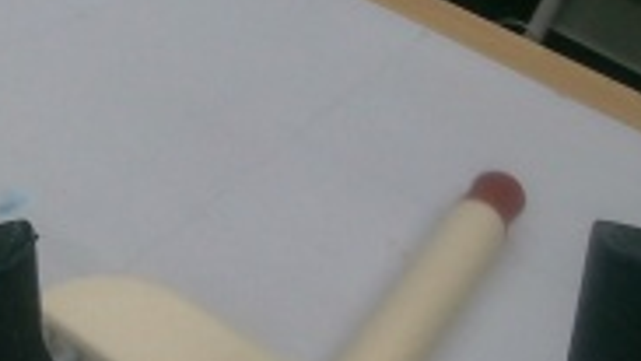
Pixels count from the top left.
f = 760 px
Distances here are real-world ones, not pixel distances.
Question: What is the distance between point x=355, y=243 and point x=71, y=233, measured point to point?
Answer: 101 millimeters.

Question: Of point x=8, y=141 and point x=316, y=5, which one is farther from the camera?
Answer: Point x=316, y=5.

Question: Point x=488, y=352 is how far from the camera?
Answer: 255 millimeters.

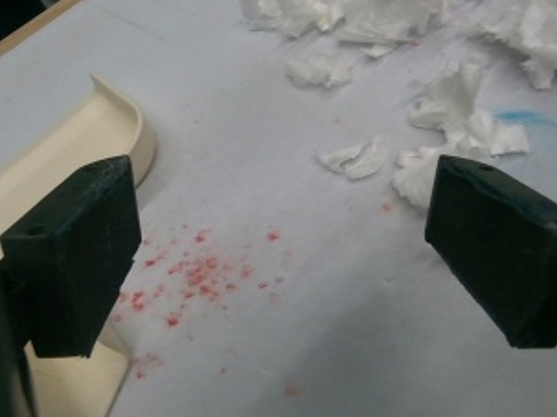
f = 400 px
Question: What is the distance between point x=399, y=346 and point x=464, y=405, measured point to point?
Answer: 23 millimeters.

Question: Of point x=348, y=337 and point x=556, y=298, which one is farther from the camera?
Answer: Point x=348, y=337.

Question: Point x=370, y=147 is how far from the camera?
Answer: 173 millimeters.

